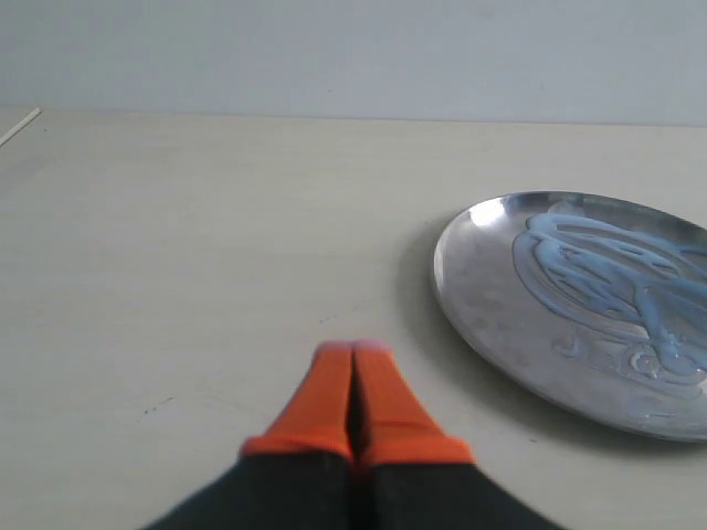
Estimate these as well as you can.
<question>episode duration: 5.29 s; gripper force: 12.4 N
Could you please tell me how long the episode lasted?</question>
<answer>5.29 s</answer>
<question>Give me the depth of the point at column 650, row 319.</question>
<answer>0.378 m</answer>
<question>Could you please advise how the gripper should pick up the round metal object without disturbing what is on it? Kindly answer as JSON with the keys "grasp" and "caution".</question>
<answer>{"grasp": "pinch the clean rim and lift slowly", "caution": "keep it level and avoid touching the wet gel"}</answer>
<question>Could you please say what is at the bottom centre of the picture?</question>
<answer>Orange-tipped gripper fingers</answer>
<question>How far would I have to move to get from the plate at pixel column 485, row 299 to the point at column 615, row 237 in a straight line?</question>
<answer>0.148 m</answer>
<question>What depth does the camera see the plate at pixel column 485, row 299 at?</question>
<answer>0.389 m</answer>
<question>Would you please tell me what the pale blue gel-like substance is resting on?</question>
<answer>The pale blue gel-like substance is on the metal plate.</answer>
